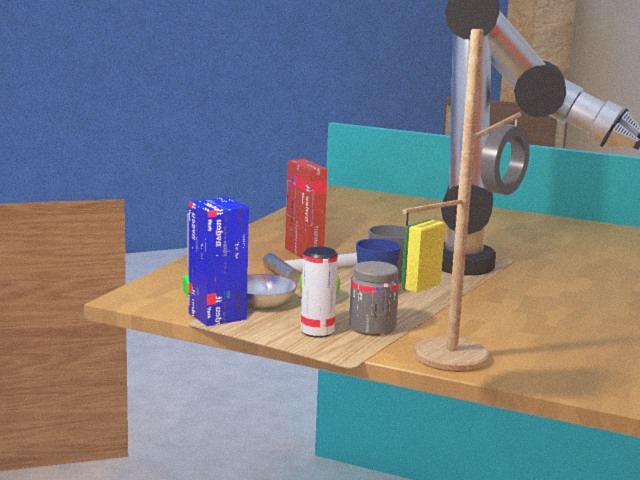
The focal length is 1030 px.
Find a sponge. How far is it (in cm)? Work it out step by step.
Pixel: (423, 255)
Endpoints: (420, 291), (425, 220)
Apparent size = √((425 − 420)² + (291 − 220)²) = 71 px
Actual size ≈ 9.7 cm
Depth = focal length × actual size ÷ apparent size = 1030 × 9.7 ÷ 71 = 140.7 cm
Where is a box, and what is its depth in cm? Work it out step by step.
Pixel: (218, 260)
Endpoints: (217, 324), (219, 198)
Apparent size = √((219 − 217)² + (324 − 198)²) = 126 px
Actual size ≈ 19.9 cm
Depth = focal length × actual size ÷ apparent size = 1030 × 19.9 ÷ 126 = 162.7 cm
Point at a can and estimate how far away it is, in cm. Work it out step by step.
Pixel: (319, 291)
Endpoints: (317, 337), (320, 247)
Apparent size = √((320 − 317)² + (337 − 247)²) = 90 px
Actual size ≈ 14.0 cm
Depth = focal length × actual size ÷ apparent size = 1030 × 14.0 ÷ 90 = 160.2 cm
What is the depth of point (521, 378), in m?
1.49
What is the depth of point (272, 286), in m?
1.77
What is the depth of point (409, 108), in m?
4.96
